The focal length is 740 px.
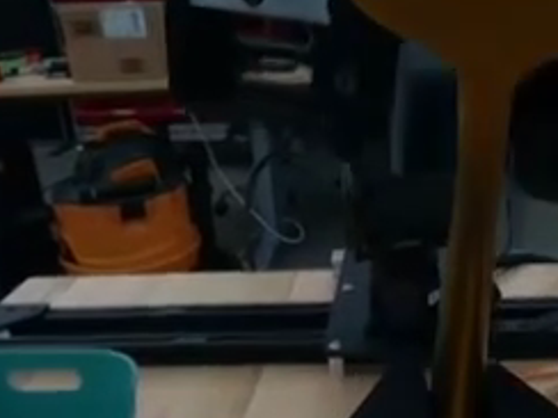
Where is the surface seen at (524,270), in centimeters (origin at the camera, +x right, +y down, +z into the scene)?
(24.3, 6.0, 70.4)

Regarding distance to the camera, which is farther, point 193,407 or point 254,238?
point 254,238

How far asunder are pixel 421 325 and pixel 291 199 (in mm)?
2770

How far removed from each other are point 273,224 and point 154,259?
660mm

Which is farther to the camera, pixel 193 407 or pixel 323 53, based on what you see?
pixel 193 407

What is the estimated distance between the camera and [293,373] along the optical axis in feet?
1.88

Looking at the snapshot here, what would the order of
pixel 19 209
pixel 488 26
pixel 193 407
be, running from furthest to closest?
1. pixel 19 209
2. pixel 193 407
3. pixel 488 26

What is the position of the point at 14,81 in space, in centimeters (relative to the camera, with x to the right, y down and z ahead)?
(-97.6, -47.3, 302.1)

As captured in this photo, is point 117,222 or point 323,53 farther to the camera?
point 117,222

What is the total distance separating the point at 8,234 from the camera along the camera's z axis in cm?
303.8

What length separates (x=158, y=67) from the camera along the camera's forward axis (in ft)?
9.67

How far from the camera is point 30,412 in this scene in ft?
1.61

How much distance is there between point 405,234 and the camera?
20.87 inches

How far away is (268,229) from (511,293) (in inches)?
101.44

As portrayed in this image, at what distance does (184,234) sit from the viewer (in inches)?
111.27

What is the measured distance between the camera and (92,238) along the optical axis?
2.71 metres

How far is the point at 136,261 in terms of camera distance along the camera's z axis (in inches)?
106.94

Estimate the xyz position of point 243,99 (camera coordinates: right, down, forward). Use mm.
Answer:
(-8, -26, 183)

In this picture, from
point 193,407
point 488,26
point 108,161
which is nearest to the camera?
point 488,26

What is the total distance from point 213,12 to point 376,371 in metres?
0.43

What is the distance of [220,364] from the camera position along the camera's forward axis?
602 millimetres

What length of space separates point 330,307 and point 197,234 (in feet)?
7.64

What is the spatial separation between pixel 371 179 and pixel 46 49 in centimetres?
325.9
